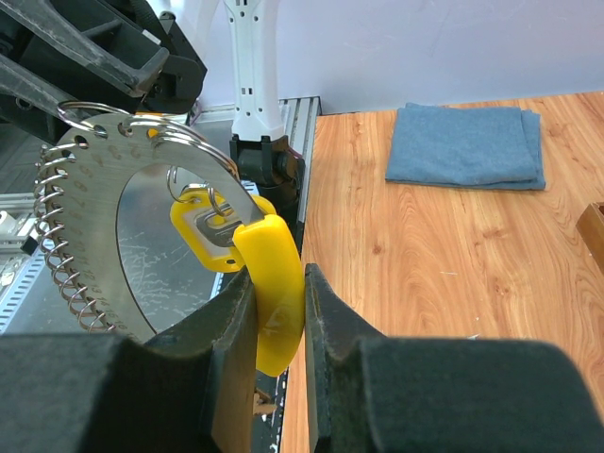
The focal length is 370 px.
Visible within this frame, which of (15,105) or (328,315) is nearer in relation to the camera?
(328,315)

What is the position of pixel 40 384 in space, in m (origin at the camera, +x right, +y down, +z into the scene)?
(-0.022, 0.014, 0.031)

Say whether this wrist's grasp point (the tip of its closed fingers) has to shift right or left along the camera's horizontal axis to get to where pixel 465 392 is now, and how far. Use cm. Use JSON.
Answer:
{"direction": "right", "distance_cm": 2.0}

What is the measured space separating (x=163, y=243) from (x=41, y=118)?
19.08 inches

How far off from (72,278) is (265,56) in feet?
1.344

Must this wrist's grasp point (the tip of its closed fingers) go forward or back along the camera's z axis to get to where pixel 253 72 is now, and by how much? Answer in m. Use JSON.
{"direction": "forward", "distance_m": 0.325}

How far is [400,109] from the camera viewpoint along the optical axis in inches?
28.27

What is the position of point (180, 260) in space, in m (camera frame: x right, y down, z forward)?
(-0.193, 0.060, 0.599)

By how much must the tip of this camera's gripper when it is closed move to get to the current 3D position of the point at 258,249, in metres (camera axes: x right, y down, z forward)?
(-0.005, -0.012, -0.045)

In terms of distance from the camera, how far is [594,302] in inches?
17.65

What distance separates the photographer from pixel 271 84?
48.6 cm

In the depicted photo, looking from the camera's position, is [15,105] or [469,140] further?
[469,140]

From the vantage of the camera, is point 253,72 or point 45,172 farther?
point 253,72

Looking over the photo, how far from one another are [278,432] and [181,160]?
39.7 cm

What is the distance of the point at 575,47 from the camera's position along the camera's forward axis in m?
0.678

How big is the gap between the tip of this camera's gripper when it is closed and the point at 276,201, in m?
0.445

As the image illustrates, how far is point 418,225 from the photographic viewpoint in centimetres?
56.6

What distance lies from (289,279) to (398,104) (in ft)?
2.583

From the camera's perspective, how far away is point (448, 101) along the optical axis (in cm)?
79.0

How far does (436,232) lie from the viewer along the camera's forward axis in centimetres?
55.2

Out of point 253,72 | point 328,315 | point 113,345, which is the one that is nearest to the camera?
point 113,345

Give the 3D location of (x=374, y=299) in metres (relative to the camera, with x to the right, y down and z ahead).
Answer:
(0.103, 0.103, 0.502)

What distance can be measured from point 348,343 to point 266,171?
50.0cm

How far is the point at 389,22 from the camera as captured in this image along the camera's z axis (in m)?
0.681

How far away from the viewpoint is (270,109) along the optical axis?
1.624 ft

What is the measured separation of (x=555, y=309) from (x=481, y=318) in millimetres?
89

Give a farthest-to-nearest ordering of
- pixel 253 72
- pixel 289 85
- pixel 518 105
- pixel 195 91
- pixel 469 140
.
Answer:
1. pixel 289 85
2. pixel 518 105
3. pixel 469 140
4. pixel 253 72
5. pixel 195 91
